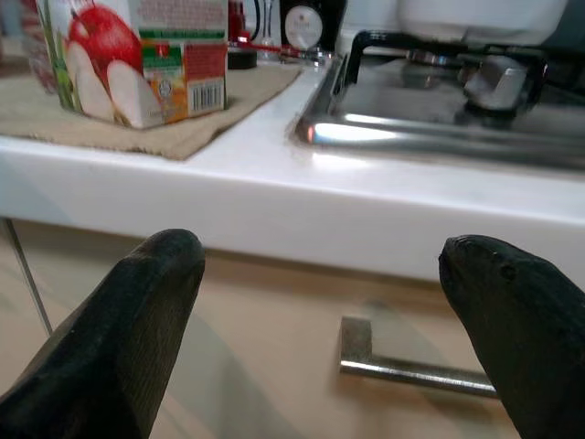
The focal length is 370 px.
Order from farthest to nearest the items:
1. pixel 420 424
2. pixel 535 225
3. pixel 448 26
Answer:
1. pixel 448 26
2. pixel 420 424
3. pixel 535 225

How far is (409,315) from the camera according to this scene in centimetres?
17.8

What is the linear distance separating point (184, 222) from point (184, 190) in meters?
0.015

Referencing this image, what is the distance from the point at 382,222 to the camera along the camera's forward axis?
14.7 centimetres

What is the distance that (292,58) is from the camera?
508mm

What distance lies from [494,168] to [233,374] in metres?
0.182

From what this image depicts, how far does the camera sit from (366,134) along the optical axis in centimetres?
18.3

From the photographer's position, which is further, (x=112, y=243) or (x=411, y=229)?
(x=112, y=243)

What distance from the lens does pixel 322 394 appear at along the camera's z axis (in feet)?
0.715

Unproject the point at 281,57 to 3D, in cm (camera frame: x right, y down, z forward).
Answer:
(-1.5, -21.2, 50.2)

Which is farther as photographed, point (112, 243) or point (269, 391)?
point (269, 391)

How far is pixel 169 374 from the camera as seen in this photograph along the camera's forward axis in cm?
8.0

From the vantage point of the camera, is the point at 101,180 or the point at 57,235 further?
the point at 57,235

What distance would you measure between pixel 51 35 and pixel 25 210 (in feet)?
0.288

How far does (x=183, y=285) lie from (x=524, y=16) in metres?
0.463

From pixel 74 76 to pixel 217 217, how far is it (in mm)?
108

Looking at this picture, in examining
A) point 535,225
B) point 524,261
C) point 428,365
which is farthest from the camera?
point 428,365

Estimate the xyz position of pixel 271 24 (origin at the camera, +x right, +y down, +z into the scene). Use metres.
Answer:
(-0.031, -0.275, 0.539)

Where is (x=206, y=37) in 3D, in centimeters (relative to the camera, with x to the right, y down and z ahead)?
(-4.6, -9.4, 19.7)

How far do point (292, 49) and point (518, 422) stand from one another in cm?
50.7

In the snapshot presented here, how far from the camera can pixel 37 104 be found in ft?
0.683

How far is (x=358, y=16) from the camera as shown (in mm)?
608

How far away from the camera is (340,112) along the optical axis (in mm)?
199
